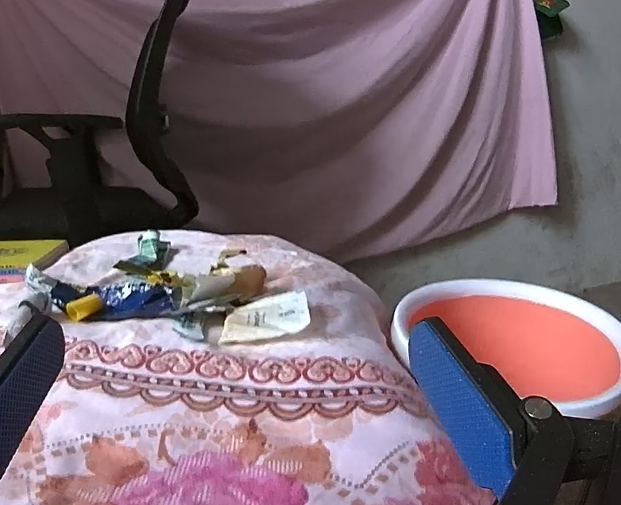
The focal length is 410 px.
In the comparison between the round table located at (236, 422) and the trash located at (169, 294), the closer to the camera is the round table.
From where the picture was taken, the crumpled blue wrapper located at (135, 298) is about 30 centimeters away.
Along the camera's viewing axis, the pale paper slip located at (269, 318) is 31 centimeters out.
Out of the pink sheet located at (276, 86) and the white basin located at (518, 348), the one further from the camera is the pink sheet.
From where the picture was taken, the surface at (281, 155) is about 116 centimeters away.
The distance of the pink sheet located at (276, 86) from the pale paper slip located at (269, 318) is about 95 centimeters.
